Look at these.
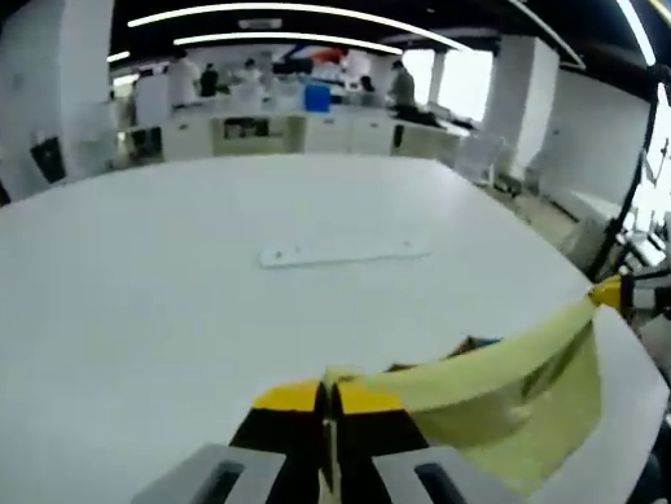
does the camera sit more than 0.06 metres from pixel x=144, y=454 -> Yes
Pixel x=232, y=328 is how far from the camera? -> It's roughly 0.298 metres from the lens.
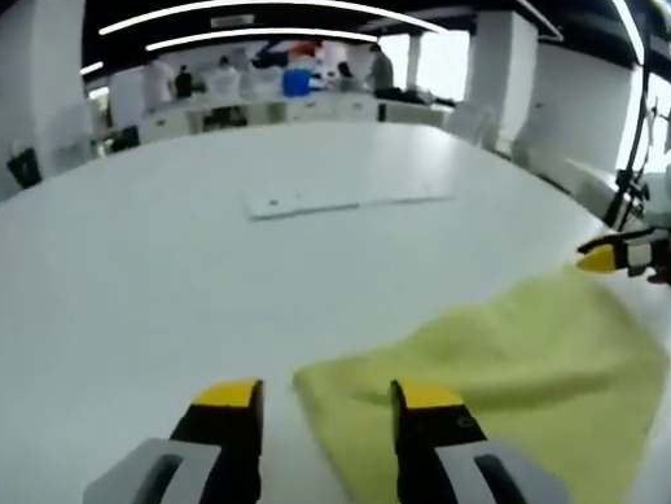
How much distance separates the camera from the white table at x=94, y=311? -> The camera is 0.167 metres from the white table at x=94, y=311.
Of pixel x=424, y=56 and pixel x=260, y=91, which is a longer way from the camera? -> Pixel x=424, y=56 lies farther out.
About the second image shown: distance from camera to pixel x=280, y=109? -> 2.097 metres, roughly.
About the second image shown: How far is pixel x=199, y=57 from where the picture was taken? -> It's about 4.583 metres away.
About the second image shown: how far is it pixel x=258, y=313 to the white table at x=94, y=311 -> It's about 0.155 metres.
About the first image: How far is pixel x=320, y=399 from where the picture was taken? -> I'd estimate 0.099 metres.
